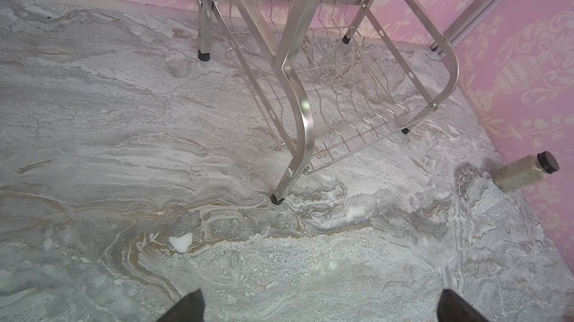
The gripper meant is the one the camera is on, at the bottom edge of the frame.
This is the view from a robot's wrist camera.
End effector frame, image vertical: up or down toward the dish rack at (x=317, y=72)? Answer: Up.
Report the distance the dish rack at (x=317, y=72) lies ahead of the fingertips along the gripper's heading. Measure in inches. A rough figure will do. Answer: 17 inches.
